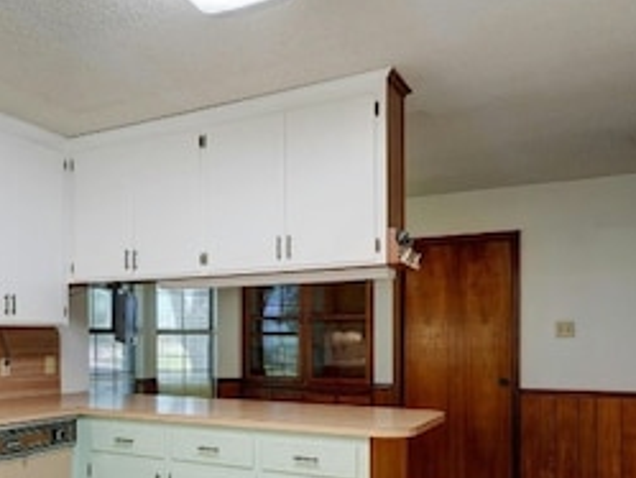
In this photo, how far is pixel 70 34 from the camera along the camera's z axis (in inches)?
104

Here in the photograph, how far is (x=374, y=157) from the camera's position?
332cm

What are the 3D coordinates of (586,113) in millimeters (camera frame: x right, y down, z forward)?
(1245, -575, 4194)

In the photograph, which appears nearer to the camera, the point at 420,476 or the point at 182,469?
the point at 182,469

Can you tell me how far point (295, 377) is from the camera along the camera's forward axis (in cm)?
590

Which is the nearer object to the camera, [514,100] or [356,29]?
[356,29]

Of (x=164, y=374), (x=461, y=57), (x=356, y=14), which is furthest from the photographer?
(x=164, y=374)

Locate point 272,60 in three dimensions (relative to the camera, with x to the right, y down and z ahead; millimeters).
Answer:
(-222, -714, 3109)

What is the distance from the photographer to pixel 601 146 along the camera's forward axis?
4.90 m

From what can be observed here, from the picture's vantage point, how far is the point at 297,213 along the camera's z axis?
343 cm

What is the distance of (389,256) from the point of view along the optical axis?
10.7 ft

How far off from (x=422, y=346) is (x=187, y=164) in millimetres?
2861

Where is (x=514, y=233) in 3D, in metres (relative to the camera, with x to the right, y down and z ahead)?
(1.33, 0.01, 5.81)

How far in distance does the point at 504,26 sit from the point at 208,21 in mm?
1079

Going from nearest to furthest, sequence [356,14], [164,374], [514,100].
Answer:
[356,14]
[514,100]
[164,374]

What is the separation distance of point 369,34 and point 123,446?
2.02m

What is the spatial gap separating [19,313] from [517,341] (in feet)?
12.1

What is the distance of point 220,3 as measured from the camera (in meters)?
2.41

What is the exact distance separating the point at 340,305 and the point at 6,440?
348 cm

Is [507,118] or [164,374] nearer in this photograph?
[507,118]

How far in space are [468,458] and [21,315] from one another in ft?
12.0

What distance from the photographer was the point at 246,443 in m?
2.99

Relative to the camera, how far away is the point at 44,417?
2983mm
